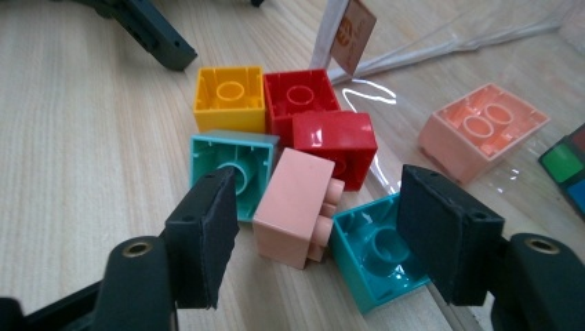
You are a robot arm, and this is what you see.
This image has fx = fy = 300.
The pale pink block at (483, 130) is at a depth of 13 cm.
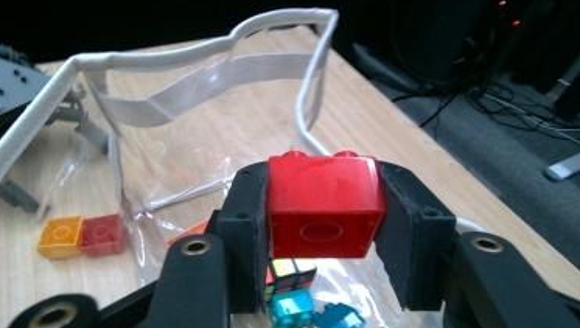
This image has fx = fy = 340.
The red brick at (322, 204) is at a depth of 9 cm.
